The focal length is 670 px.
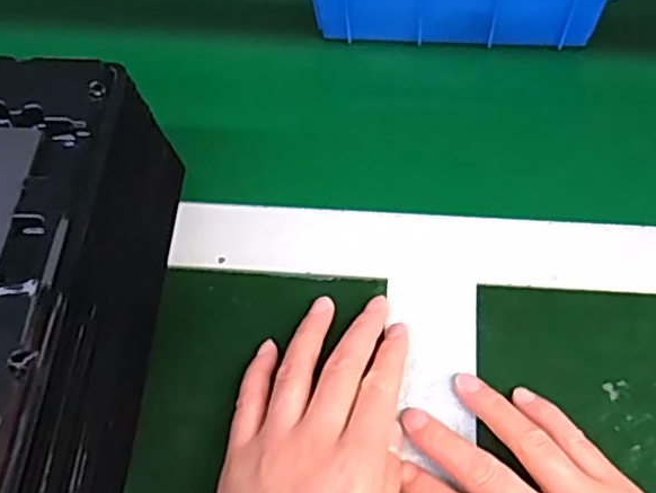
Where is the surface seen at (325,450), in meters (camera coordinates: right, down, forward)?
(0.000, 0.093, 0.318)

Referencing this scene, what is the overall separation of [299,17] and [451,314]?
0.23 meters

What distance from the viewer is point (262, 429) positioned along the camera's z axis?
1.112 ft

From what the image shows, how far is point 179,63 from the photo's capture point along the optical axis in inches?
16.89

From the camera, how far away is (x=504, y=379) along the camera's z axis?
358mm

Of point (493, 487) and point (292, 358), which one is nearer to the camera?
point (493, 487)

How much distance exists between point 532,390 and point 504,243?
3.34 inches

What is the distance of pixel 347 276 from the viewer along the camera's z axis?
1.282ft

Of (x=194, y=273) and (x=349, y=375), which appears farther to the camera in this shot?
(x=194, y=273)

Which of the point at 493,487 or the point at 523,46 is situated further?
the point at 523,46

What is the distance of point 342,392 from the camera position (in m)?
0.34

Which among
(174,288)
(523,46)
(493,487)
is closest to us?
(493,487)

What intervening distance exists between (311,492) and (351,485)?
0.02 m

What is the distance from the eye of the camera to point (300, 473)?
314mm

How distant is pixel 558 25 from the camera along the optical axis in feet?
1.35

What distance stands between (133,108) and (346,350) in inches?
6.40

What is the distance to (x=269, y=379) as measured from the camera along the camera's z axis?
0.36m

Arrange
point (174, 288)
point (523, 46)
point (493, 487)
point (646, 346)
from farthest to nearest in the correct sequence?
point (523, 46) > point (174, 288) > point (646, 346) > point (493, 487)

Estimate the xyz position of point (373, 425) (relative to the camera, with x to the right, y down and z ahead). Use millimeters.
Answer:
(22, 84, 325)

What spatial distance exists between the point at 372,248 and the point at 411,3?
0.511 ft

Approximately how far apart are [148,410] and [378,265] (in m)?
0.14

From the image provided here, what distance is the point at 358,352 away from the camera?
1.148ft

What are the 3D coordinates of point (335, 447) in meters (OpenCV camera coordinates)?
(0.004, 0.092, 0.318)
